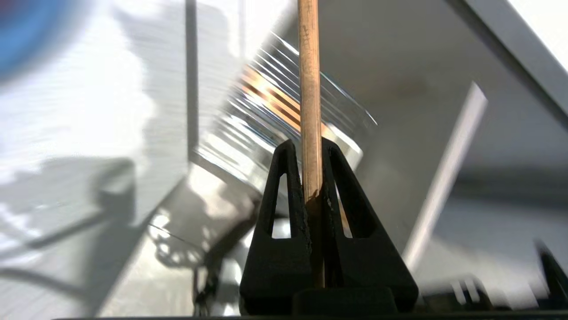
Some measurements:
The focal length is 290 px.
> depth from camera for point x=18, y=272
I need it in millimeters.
189
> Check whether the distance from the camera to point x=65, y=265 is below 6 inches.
No
